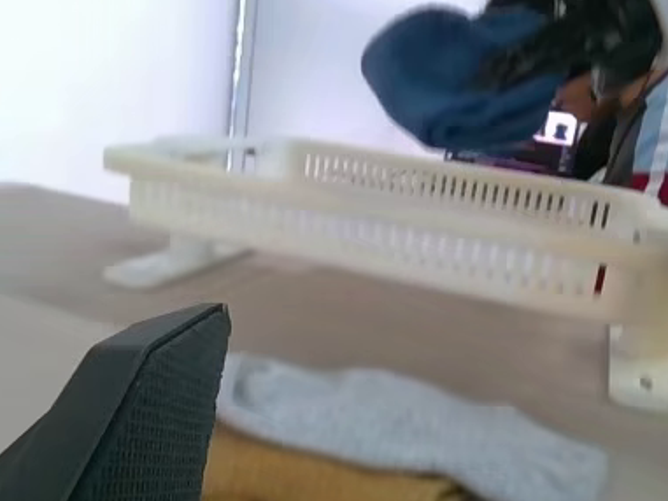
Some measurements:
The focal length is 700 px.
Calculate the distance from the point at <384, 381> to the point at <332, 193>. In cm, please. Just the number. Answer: 12.7
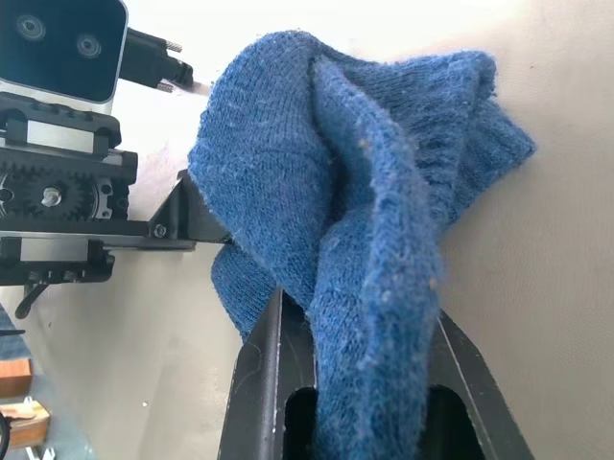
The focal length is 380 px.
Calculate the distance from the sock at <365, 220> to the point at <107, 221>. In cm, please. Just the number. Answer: 10.6
